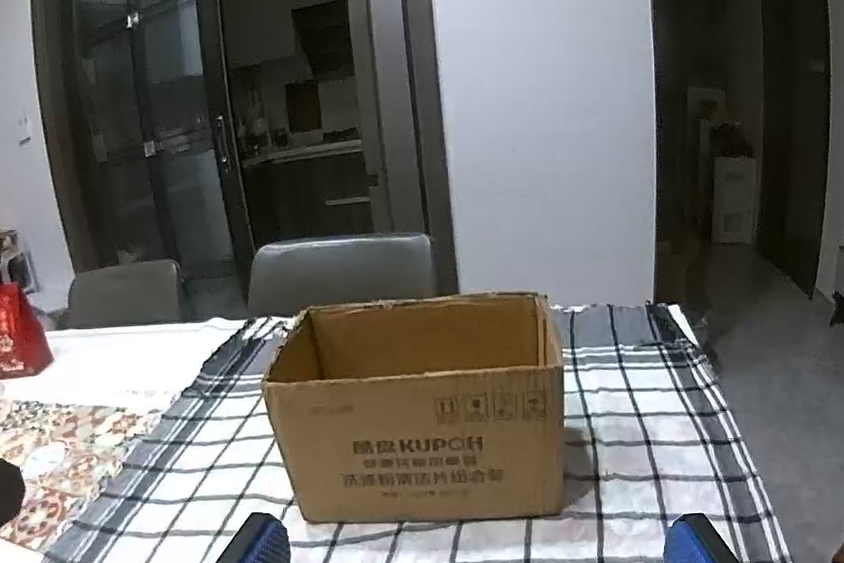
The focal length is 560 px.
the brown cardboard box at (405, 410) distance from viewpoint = 0.411 meters
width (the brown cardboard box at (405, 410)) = 0.225 meters
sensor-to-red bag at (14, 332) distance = 0.789 meters
